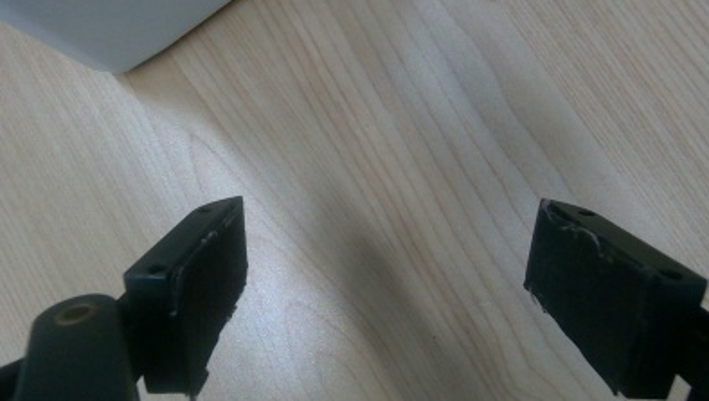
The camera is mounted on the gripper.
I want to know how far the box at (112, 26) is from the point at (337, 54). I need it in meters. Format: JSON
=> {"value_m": 0.078}
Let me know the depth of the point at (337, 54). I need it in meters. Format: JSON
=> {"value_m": 0.155}
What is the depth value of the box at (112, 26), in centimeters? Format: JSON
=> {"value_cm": 12.7}
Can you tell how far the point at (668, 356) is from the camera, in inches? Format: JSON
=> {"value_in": 2.7}
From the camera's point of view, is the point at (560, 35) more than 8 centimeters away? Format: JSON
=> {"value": true}
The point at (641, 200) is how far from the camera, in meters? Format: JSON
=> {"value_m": 0.147}
